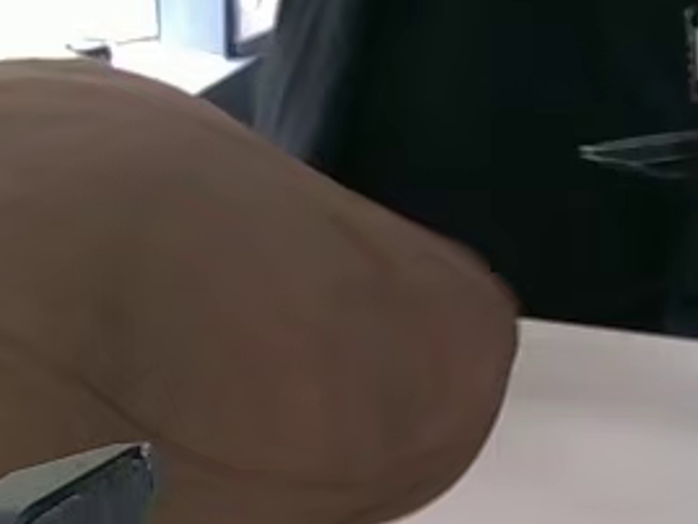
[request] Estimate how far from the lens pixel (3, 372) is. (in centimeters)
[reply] Around 24.1 centimeters.
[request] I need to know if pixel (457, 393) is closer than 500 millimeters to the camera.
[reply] yes
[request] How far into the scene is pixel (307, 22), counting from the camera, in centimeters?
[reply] Its depth is about 85.7 centimeters.
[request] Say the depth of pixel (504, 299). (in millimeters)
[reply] It's about 310 millimeters away.
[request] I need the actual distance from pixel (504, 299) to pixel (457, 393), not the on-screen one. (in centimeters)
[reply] It comes to 3.8 centimeters.
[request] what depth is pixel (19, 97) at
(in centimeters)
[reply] I'd estimate 27.2 centimeters.
